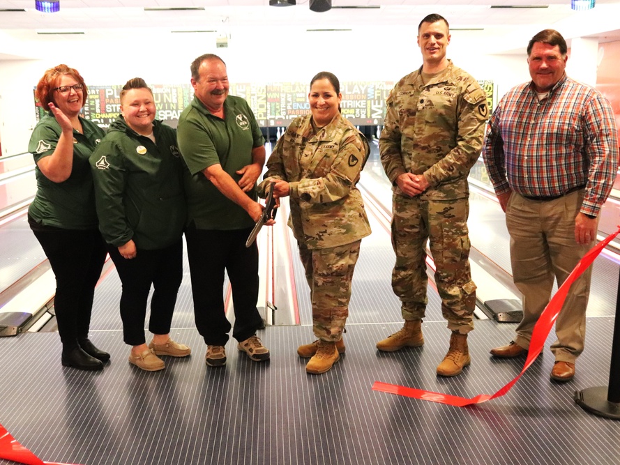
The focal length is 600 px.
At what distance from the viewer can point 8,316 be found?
12.0 feet

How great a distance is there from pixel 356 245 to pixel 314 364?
62cm

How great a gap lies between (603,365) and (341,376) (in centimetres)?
130

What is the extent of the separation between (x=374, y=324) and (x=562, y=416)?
130 cm

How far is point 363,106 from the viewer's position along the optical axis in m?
14.5

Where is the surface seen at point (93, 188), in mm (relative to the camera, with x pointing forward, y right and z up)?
(2872, -1034, 210)

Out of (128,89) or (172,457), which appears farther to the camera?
(128,89)

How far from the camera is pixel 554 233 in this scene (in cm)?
283

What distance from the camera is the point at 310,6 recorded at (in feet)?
27.6

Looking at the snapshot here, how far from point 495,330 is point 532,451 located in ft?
4.14

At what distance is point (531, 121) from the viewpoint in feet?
9.15

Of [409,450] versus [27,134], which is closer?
[409,450]

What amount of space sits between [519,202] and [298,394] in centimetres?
141

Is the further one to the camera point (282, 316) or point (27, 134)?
point (27, 134)

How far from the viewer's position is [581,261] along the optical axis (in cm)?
262

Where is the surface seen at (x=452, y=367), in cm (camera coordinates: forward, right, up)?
(290, 69, -65)

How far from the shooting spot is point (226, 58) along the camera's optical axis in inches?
544

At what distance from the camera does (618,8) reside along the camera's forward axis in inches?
376

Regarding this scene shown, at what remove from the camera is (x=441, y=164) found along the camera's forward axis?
2741 millimetres

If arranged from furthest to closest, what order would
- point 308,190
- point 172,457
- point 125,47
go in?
point 125,47, point 308,190, point 172,457

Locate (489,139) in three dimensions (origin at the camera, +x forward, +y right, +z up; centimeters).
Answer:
(306, 91, 48)

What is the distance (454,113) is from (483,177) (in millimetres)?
7496

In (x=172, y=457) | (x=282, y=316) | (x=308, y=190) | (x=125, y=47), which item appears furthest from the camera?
(x=125, y=47)
